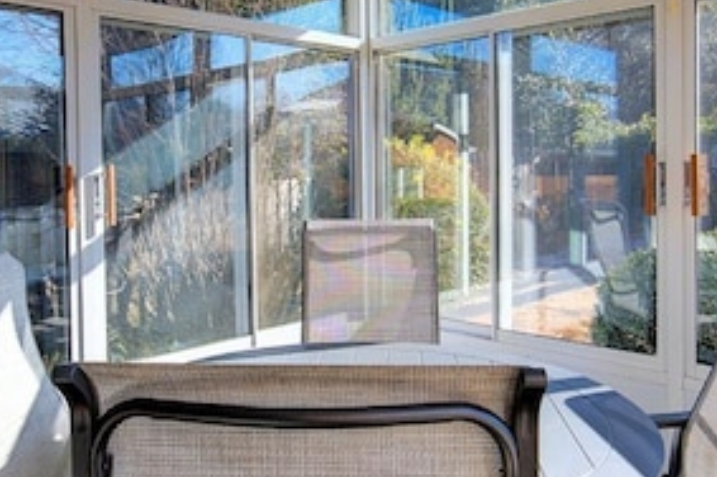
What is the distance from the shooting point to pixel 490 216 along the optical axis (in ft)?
12.9

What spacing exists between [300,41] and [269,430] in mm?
3478

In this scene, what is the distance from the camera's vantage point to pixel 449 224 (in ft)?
13.6

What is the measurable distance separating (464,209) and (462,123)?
50 centimetres

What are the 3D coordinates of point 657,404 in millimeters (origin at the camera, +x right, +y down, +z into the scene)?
(1352, 738, 3289)

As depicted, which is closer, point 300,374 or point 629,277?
point 300,374

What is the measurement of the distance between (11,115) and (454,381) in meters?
2.67

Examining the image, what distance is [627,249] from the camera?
3.40m

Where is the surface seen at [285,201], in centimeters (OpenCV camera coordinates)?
(-44, -23, 402)

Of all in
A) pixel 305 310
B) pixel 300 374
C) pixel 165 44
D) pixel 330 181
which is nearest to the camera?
pixel 300 374

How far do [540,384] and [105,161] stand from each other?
9.15 ft

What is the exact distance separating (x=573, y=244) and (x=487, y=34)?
124 centimetres

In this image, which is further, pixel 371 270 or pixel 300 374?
pixel 371 270

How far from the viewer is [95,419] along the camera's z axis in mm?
845

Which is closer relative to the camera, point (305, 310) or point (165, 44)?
point (305, 310)

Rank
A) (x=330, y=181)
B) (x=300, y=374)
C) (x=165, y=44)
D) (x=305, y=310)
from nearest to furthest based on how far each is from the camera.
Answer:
(x=300, y=374)
(x=305, y=310)
(x=165, y=44)
(x=330, y=181)

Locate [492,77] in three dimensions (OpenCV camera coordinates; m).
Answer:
(0.74, -0.91, 3.84)

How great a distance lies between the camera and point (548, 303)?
378 centimetres

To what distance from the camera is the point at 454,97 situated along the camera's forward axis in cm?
403

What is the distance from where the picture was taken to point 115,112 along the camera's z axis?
125 inches

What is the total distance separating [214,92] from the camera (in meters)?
3.62

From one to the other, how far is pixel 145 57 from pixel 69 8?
44cm

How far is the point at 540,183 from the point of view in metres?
3.73
